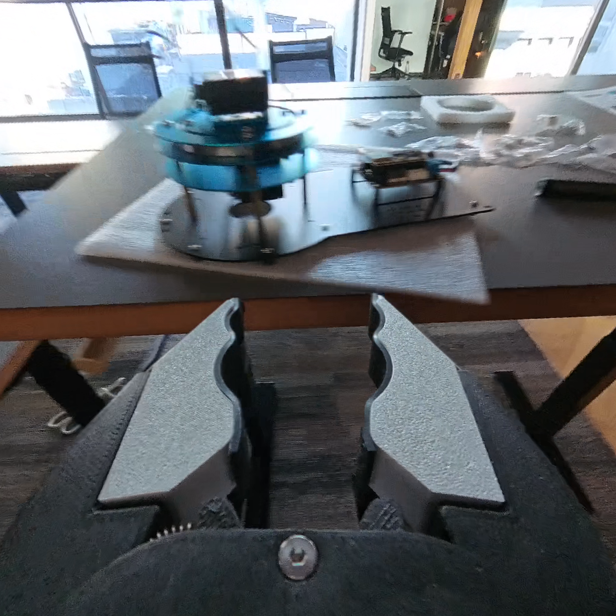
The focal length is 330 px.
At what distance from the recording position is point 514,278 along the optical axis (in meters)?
0.235

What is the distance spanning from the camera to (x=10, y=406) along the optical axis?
1350 mm

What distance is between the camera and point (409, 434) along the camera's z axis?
7.2cm

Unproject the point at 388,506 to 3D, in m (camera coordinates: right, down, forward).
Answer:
(0.016, 0.039, 0.061)

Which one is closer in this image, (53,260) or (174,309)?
(174,309)

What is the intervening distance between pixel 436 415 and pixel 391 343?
3.0 centimetres

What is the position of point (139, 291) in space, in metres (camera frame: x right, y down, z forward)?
(-0.119, -0.010, 0.234)

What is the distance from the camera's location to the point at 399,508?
0.064m

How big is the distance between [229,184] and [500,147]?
1.246ft

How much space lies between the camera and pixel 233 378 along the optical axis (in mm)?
107

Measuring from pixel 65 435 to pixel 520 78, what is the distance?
180.9cm

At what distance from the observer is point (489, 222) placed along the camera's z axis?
295mm

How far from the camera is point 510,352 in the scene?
1515 millimetres

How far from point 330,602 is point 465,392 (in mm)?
58

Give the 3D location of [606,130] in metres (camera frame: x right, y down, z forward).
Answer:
(0.428, -0.252, 0.488)

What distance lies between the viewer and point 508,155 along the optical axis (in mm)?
412

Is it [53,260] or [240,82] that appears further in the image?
[53,260]

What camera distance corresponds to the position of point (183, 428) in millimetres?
74

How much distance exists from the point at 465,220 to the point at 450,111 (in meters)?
0.334

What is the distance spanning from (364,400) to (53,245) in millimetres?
1240
